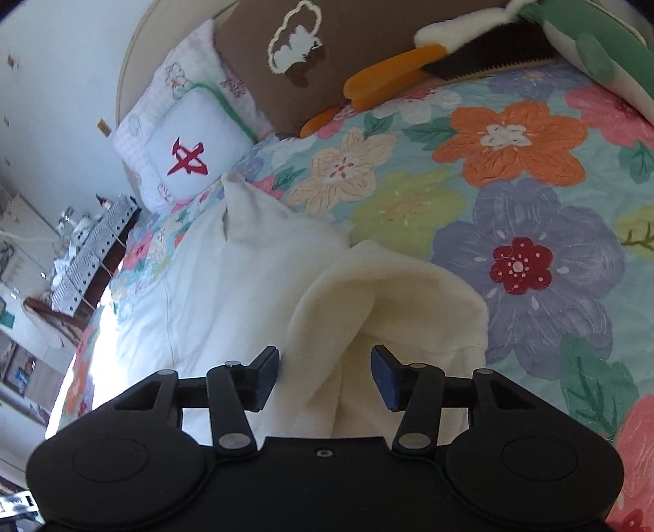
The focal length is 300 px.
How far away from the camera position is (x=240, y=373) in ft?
0.34

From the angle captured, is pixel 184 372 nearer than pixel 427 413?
No

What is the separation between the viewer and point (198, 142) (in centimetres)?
63.3

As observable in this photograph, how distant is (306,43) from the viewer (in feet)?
1.27

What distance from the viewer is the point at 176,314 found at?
0.41m

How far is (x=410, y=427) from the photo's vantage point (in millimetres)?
62

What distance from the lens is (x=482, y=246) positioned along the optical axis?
8.35 inches

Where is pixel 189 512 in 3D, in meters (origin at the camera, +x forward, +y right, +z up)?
(0.038, -0.023, -0.038)

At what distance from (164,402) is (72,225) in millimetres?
1854

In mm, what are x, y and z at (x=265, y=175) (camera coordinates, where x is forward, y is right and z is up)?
(531, -106, 201)

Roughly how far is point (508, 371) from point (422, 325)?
0.223 ft

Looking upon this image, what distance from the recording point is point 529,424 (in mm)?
55

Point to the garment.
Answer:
[392,303]

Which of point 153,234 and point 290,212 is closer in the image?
point 290,212

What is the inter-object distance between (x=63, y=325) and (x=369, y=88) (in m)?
2.23

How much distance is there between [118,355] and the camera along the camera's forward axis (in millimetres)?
453

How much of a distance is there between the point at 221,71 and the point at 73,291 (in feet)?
3.94

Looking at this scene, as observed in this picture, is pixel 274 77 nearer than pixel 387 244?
No
